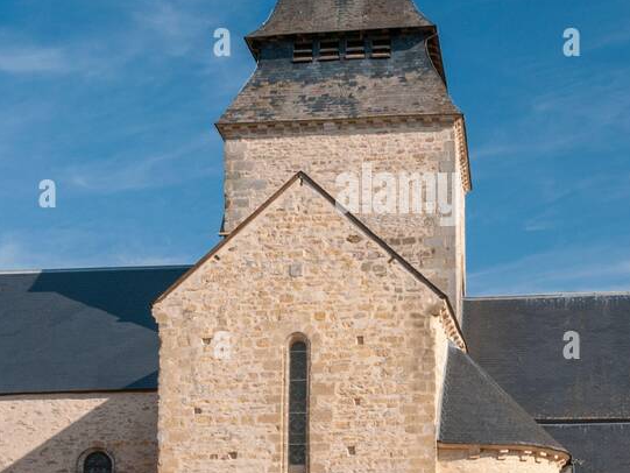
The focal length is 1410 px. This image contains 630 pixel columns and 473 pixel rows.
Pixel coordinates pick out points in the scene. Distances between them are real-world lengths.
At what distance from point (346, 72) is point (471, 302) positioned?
6.05m

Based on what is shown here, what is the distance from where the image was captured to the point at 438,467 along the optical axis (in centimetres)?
2457

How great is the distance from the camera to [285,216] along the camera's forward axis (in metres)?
25.6

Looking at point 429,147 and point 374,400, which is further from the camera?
point 429,147

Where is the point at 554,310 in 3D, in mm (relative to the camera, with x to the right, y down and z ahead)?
(5474, 1686, 31999)

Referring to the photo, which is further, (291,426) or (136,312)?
(136,312)

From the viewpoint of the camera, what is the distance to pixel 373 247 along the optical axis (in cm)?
2525

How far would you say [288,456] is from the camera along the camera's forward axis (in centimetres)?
2502

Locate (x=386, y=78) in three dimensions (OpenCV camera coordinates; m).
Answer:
(1.59, -3.52, 31.50)

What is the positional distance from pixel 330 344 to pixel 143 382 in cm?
719

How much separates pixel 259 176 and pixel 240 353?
23.2 feet

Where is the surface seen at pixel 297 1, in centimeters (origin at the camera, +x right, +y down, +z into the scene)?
(-39, -534, 3232)

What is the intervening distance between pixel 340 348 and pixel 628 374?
7852 millimetres

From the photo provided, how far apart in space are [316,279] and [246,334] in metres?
1.61

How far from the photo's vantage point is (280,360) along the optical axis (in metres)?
25.2

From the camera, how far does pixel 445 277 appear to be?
30.6m

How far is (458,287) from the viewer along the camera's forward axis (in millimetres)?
31497

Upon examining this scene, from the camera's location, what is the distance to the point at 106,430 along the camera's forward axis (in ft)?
101

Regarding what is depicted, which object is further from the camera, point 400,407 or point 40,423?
point 40,423

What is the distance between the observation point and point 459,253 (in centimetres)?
3239

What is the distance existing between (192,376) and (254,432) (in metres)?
1.53
